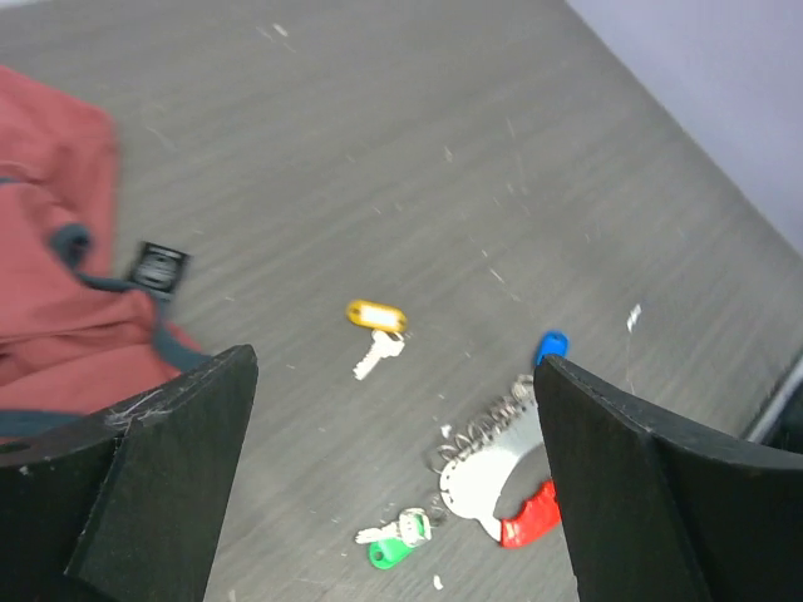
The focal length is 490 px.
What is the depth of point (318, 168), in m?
0.443
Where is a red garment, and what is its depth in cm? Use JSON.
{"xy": [77, 351], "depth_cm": 30.4}
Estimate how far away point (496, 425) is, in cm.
40.1
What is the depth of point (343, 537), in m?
0.338
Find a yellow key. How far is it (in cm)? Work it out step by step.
Position in the image: (369, 314)
Edge pixels: (346, 309), (405, 323)
Span in the image = sqrt((405 - 346)**2 + (323 - 309)**2) = 61 px
True span ~ 4.9 cm
Depth = focal length * true span / span in the image = 490 * 4.9 / 61 = 39.4 cm
